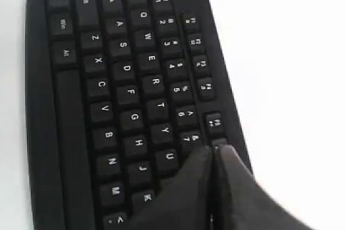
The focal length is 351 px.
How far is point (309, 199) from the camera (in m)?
0.262
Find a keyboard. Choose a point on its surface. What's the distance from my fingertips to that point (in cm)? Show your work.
Where the fingertips would meet: pixel (212, 189), depth ~ 12.0 cm
Keyboard: pixel (117, 92), depth ~ 24.6 cm
Ahead = object depth - fingertip depth = 24.6 - 12.0 = 12.6 cm
Right of the fingertips ~ -6.5 cm
Down from the fingertips ~ -3.3 cm
Straight-line distance = sqrt(ahead**2 + right**2 + down**2) = sqrt(12.6**2 + (-6.5)**2 + (-3.3)**2) = 14.6 cm
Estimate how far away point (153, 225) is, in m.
0.068
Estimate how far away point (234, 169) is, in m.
0.096
